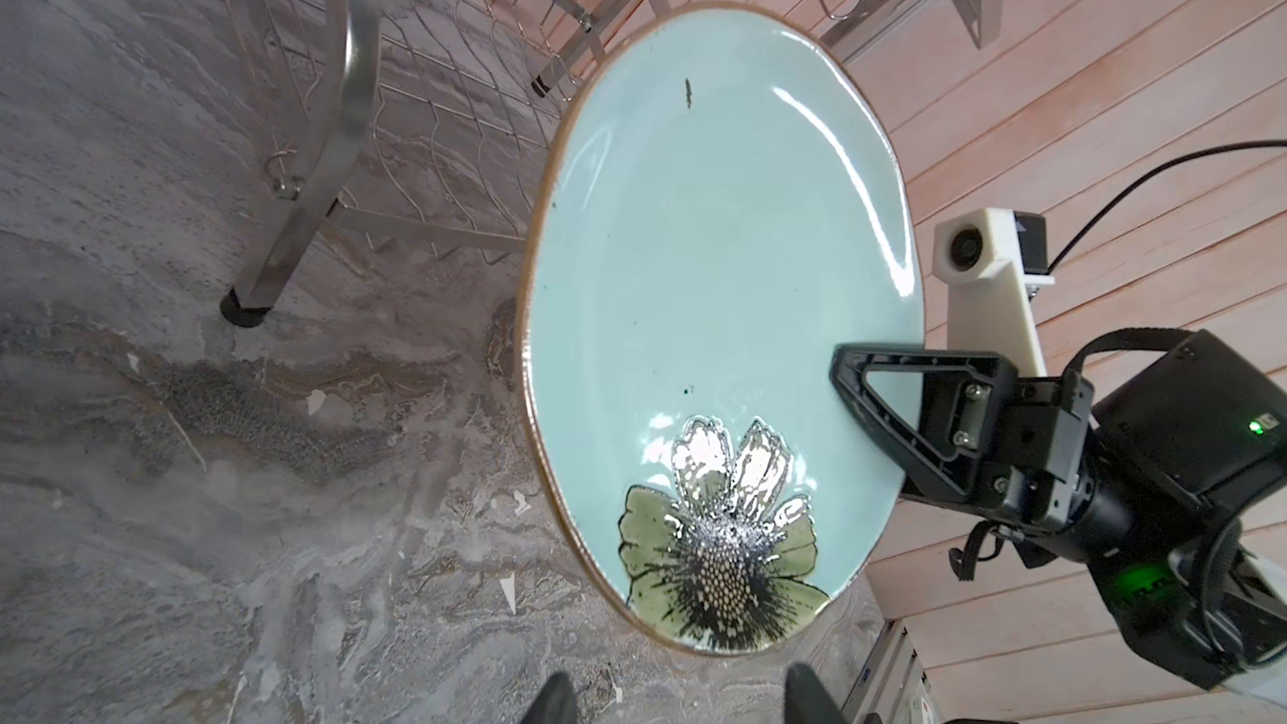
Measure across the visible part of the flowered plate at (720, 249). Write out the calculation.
True span ~ 19.0 cm
Opposite edges: (674, 642), (764, 14)
Apparent span = sqrt((764 - 674)**2 + (642 - 14)**2) = 634 px
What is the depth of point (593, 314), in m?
0.150
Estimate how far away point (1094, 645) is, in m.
0.659
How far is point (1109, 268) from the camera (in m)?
0.641
